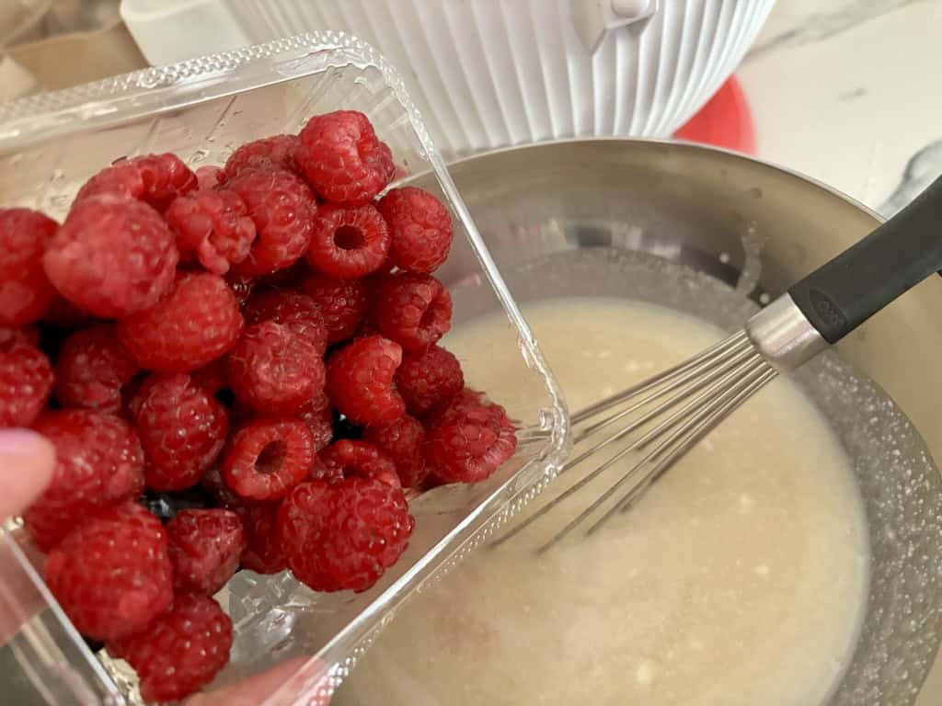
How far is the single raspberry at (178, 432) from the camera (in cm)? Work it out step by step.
Edges: (178, 373), (178, 491)
Actual size ≈ 2.0 cm
Size in pixels = 491 - 373 = 118 px
Focal length ≈ 840 px
Distance = focal length × actual size / size in pixels = 840 × 2.0 / 118 = 14.2 cm
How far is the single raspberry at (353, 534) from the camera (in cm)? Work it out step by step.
Edges: (277, 532), (413, 532)
Actual size ≈ 2.5 cm
Size in pixels = 413 - 277 = 136 px
Distance = focal length × actual size / size in pixels = 840 × 2.5 / 136 = 15.4 cm
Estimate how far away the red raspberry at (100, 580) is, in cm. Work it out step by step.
Edges: (60, 606), (167, 535)
Actual size ≈ 2.0 cm
Size in pixels = √((167 - 60)² + (606 - 535)²) = 128 px
Distance = focal length × actual size / size in pixels = 840 × 2.0 / 128 = 13.1 cm
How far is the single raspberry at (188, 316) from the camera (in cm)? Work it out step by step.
Edges: (134, 363), (232, 289)
Actual size ≈ 2.0 cm
Size in pixels = √((232 - 134)² + (363 - 289)²) = 123 px
Distance = focal length × actual size / size in pixels = 840 × 2.0 / 123 = 13.7 cm
